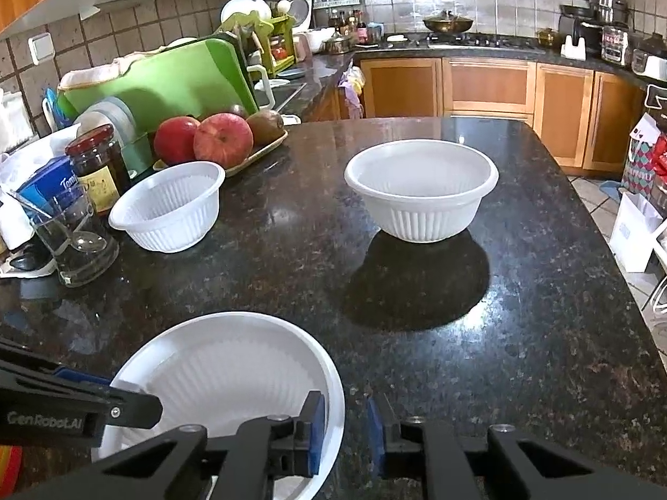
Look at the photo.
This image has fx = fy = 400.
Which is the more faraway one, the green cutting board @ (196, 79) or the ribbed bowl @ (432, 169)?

the green cutting board

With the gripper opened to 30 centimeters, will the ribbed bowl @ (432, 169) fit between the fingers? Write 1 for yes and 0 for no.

1

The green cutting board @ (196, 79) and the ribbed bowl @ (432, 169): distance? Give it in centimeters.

47.5 centimeters

